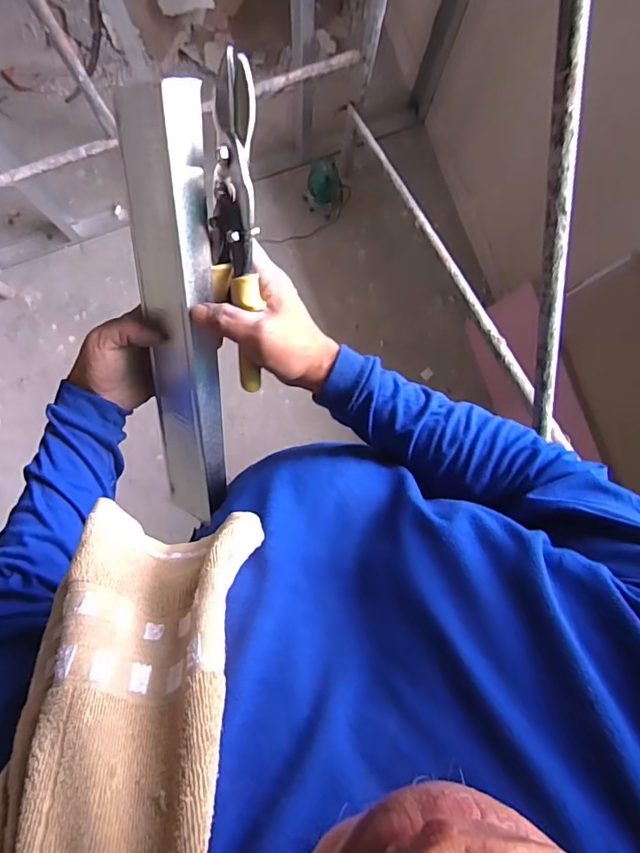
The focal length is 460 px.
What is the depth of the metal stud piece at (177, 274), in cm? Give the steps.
Opposite edges: (157, 80), (188, 513)
Real size: about 39.8 cm
Size in pixels = sqrt((188 - 157)^2 + (513 - 80)^2) = 434 px
Depth = focal length * real size / size in pixels = 460 * 39.8 / 434 = 42.2 cm
